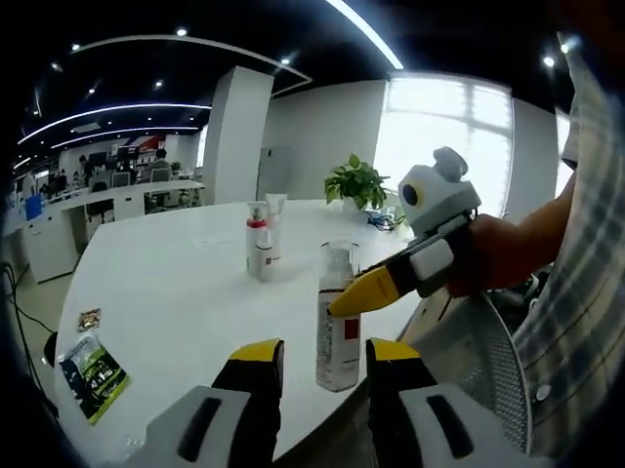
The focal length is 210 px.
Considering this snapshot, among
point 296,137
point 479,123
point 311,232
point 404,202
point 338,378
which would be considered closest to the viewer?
point 338,378

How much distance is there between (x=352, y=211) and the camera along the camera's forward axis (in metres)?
1.199

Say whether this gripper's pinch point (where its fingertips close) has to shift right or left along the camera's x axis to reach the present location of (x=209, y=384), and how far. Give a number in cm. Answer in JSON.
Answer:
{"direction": "left", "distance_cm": 13.9}

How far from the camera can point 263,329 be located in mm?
308

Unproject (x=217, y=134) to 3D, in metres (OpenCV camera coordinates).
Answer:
(-1.436, -1.547, 2.250)

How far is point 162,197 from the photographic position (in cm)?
329.5

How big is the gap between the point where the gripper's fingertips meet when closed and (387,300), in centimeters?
4.9

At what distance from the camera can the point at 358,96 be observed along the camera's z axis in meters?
2.353

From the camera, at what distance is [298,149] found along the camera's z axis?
10.221 feet

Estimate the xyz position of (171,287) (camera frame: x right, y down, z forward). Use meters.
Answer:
(-0.321, 0.085, 0.348)

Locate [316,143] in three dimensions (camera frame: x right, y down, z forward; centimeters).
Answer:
(-8.4, -158.9, 289.8)

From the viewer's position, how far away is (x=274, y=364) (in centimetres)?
8.2

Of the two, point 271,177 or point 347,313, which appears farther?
point 271,177

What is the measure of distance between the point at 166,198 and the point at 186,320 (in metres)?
4.541

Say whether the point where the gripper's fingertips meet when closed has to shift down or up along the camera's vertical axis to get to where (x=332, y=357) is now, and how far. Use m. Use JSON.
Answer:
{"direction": "down", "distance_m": 0.030}

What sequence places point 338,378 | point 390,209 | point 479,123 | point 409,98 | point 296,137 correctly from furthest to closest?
point 296,137 > point 409,98 > point 479,123 > point 390,209 > point 338,378

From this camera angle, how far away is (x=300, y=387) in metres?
0.218

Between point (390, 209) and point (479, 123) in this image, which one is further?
point (479, 123)

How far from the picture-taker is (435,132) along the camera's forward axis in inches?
76.00

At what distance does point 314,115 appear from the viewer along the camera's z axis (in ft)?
9.254

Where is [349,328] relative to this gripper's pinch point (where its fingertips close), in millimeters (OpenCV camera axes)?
(22, 9, 19)

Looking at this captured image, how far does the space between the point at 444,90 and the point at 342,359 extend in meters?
2.983

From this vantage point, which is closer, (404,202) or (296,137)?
(404,202)

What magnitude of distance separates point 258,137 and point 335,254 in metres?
3.095

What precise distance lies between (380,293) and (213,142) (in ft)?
10.150

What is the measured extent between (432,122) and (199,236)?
2641 millimetres

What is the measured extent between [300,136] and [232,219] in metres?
2.768
